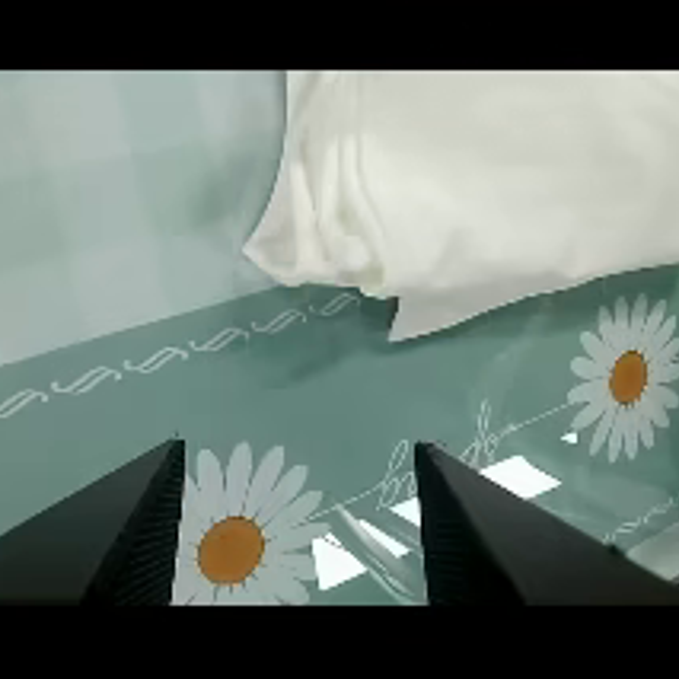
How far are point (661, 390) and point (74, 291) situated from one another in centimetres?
40.6

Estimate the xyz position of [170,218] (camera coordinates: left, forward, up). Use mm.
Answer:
(79, 357, 57)

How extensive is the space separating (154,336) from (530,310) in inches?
9.33

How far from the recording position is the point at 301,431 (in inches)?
15.97

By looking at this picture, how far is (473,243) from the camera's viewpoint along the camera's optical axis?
0.402m

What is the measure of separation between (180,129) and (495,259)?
0.573ft

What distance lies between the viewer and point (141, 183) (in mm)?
348

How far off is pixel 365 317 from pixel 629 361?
0.215 meters

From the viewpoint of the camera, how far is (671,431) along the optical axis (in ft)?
1.830

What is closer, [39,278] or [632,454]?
[39,278]

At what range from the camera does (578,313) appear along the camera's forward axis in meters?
0.498

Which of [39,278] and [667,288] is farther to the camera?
[667,288]

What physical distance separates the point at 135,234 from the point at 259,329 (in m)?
0.078

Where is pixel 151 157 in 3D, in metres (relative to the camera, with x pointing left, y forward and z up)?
(0.086, 0.349, 0.083)

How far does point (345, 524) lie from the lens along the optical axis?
16.80 inches

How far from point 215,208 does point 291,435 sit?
0.406 ft

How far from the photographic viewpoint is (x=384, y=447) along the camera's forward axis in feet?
1.423

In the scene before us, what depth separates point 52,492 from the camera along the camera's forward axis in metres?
0.345

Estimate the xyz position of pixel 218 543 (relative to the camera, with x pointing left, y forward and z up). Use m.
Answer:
(0.062, 0.389, -0.105)

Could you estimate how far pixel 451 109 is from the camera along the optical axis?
1.390ft

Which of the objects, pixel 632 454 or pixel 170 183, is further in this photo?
pixel 632 454
